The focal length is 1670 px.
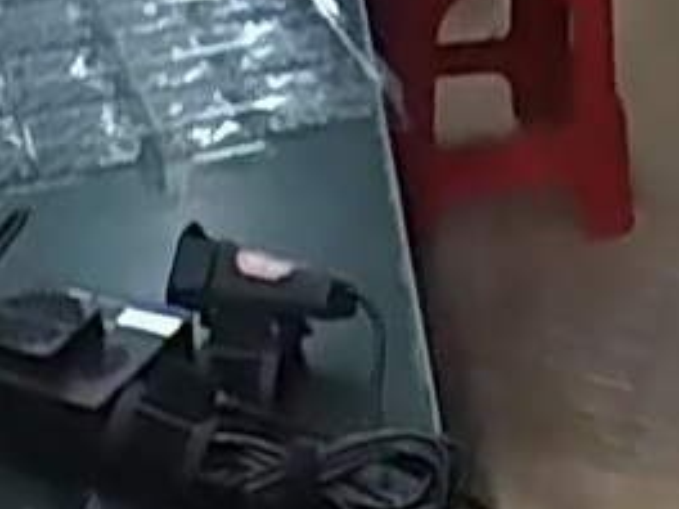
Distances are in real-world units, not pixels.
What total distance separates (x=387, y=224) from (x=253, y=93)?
110 mm

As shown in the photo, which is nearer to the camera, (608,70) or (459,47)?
(608,70)

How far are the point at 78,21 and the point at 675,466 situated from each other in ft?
3.544

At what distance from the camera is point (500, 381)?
200.8 cm

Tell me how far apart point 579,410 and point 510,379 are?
0.137m

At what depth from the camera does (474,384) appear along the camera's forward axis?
1.990 metres

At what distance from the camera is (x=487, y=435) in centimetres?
201.3

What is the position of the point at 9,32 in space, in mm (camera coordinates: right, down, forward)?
(-200, -135, 1002)

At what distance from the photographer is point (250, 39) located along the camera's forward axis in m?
0.965

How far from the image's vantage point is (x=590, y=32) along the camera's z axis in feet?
7.304

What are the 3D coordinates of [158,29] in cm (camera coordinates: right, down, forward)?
(-10.8, -13.3, 98.6)

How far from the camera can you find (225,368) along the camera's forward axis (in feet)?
2.168

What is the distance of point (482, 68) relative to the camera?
242.6cm

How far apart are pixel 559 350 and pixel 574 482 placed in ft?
0.785

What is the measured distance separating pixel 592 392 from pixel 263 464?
134.7cm

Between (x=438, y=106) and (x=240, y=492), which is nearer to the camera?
(x=240, y=492)

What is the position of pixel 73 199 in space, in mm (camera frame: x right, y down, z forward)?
(-134, -28, 836)

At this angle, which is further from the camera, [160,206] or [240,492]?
[160,206]

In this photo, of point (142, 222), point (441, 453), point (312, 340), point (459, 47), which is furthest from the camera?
point (459, 47)

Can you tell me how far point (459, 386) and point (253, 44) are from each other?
3.557 ft

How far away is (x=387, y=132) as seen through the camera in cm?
88.1

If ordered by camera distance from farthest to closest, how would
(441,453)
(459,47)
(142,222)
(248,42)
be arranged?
(459,47)
(248,42)
(142,222)
(441,453)

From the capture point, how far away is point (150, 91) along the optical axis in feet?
3.007
